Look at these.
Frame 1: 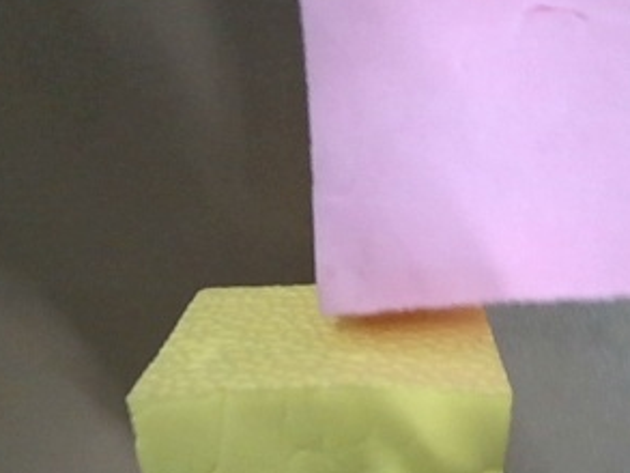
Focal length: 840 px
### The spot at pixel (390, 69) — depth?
About 132 millimeters

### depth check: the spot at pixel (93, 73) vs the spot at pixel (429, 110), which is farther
The spot at pixel (93, 73)

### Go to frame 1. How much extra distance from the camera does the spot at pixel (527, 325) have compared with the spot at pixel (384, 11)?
About 72 millimeters

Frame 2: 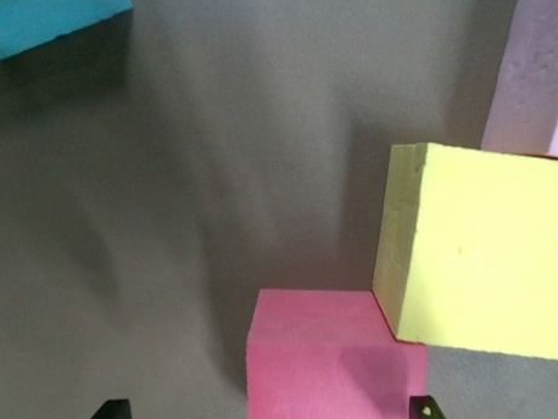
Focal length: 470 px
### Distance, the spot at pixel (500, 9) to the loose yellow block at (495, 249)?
About 105 millimeters

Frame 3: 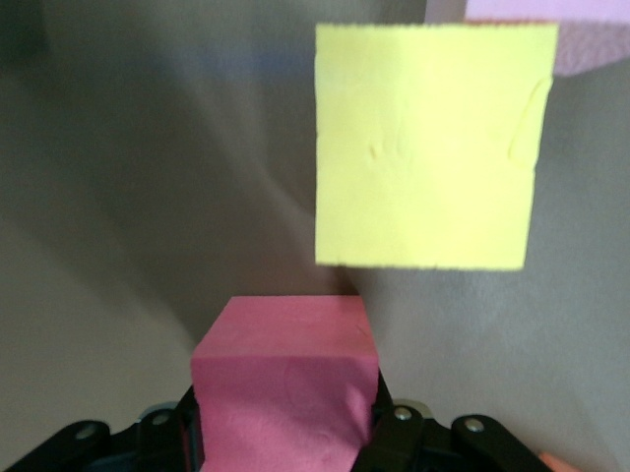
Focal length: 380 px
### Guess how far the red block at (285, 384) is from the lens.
About 113 millimeters

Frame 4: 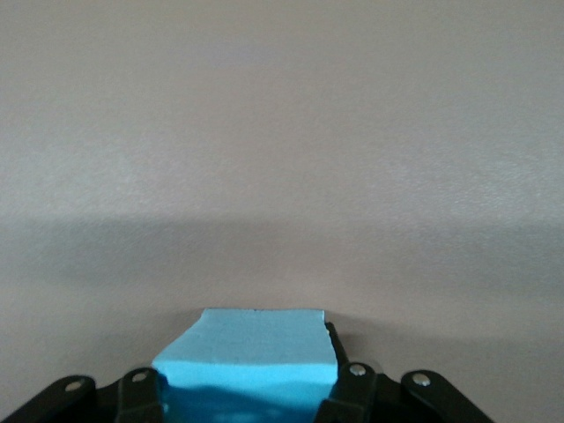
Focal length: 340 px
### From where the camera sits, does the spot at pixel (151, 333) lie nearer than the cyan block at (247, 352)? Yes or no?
No

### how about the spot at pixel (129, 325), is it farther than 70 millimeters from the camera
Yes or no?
Yes

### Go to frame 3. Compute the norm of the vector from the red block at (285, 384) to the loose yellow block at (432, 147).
About 79 millimeters

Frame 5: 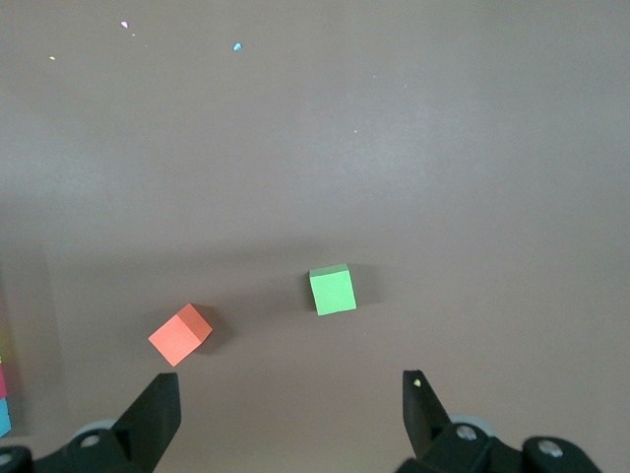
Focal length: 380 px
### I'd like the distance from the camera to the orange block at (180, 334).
About 577 millimeters

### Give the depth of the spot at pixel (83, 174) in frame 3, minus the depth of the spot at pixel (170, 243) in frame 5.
-456 millimeters

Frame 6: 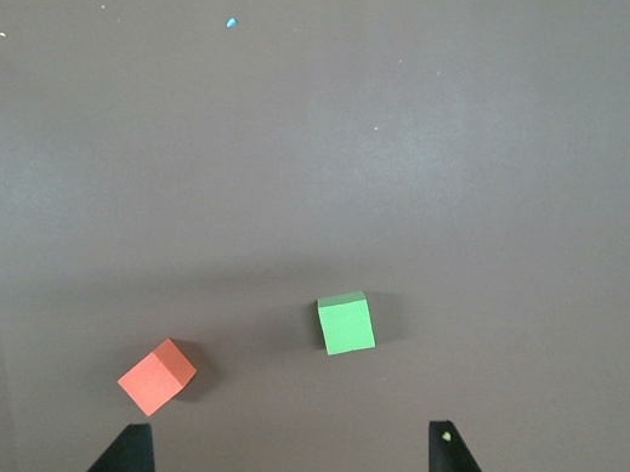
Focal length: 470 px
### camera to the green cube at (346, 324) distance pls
About 558 millimeters

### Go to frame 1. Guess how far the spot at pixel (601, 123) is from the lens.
About 132 millimeters

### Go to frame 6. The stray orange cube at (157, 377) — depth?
About 571 millimeters

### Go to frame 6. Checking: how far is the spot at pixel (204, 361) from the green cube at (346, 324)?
About 210 millimeters

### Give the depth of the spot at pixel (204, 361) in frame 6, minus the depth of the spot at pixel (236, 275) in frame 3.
456 millimeters

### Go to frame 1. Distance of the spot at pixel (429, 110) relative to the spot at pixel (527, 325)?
About 87 millimeters

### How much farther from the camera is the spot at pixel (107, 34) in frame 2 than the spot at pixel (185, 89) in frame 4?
27 millimeters

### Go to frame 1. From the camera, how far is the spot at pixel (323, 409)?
About 124 millimeters

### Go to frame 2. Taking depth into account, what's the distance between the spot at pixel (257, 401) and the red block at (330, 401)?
About 24 millimeters

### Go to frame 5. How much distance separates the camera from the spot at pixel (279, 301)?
About 629 millimeters

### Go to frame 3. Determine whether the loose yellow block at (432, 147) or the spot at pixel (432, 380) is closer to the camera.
The loose yellow block at (432, 147)

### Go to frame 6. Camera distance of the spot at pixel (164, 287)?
About 623 millimeters

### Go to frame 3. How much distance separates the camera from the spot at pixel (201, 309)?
About 177 millimeters

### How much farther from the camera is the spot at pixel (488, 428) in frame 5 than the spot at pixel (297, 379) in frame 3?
536 millimeters

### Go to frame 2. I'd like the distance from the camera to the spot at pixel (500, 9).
About 187 millimeters

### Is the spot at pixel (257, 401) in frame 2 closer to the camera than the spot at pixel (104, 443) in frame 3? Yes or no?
No

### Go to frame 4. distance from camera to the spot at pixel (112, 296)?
About 169 millimeters

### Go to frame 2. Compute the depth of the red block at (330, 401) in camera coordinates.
About 149 millimeters

